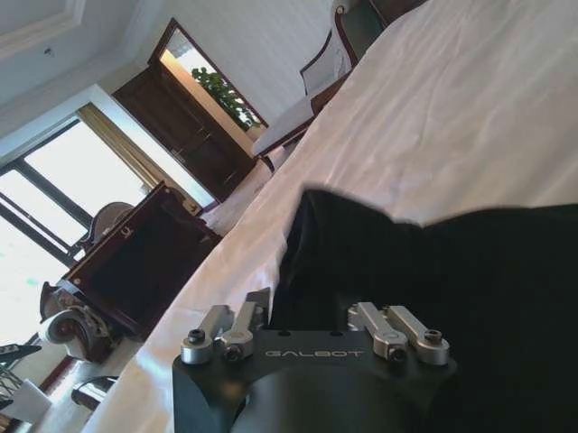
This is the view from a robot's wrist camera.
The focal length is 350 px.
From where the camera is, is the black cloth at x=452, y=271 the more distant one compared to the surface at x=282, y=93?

No

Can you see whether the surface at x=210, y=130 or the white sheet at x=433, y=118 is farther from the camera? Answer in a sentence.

That's the surface at x=210, y=130.

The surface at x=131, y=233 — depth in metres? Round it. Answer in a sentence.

I'd estimate 2.9 meters.

